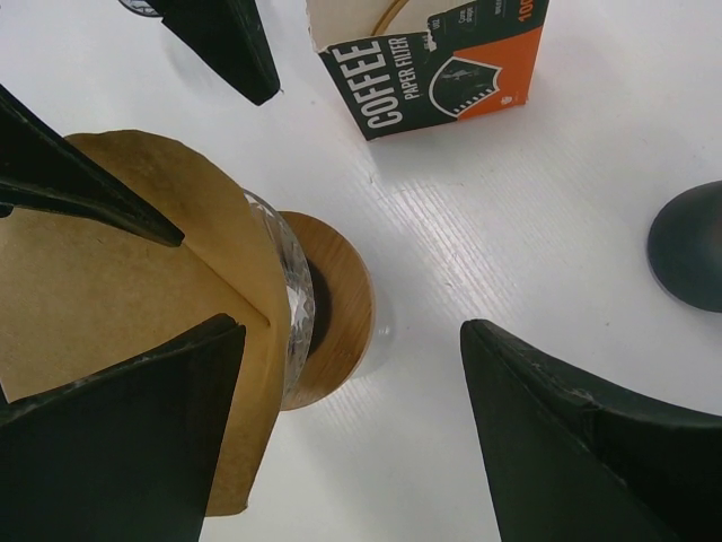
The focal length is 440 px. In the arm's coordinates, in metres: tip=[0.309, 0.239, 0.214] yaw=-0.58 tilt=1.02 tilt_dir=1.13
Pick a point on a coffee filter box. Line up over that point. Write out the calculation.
Coffee filter box: pixel (412, 64)
Where the gripper would land: (411, 326)
Gap right in the picture: about 0.011 m
Gap up in the picture: about 0.164 m
Picture right, in the arm's axes = (cos(yaw), sin(yaw)) = (cos(-0.58), sin(-0.58)) = (0.836, -0.548)
Picture up, in the arm's axes = (-sin(yaw), cos(yaw)) = (0.548, 0.836)
Move = gap right * picture right + gap up * picture up = 0.011 * (0.836, -0.548) + 0.164 * (0.548, 0.836) = (0.099, 0.131) m
Goal = tip + move = (0.309, 0.239) + (0.099, 0.131) = (0.408, 0.370) m
Length of the move = sqrt(0.099^2 + 0.131^2) = 0.164 m
Lined up before the move (within 0.02 m)? 0.164 >= 0.02, so no
